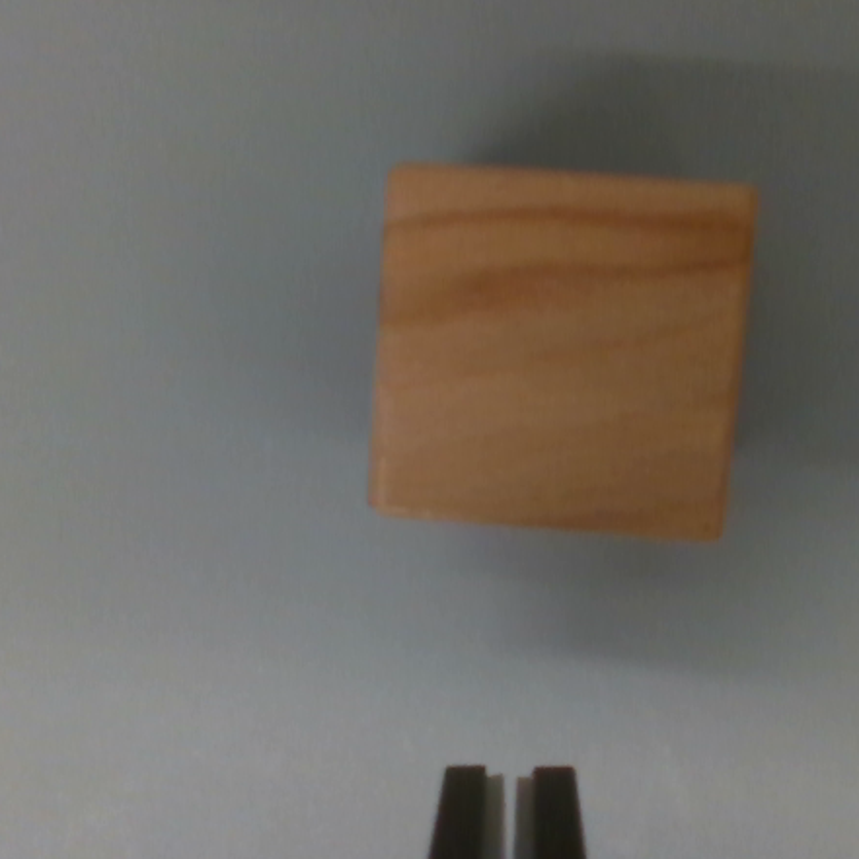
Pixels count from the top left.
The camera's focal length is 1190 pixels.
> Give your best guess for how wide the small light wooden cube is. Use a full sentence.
Side to side, the width of the small light wooden cube is about 4.4 cm.
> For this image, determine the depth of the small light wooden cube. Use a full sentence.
The camera depth at the small light wooden cube is 14.4 cm.
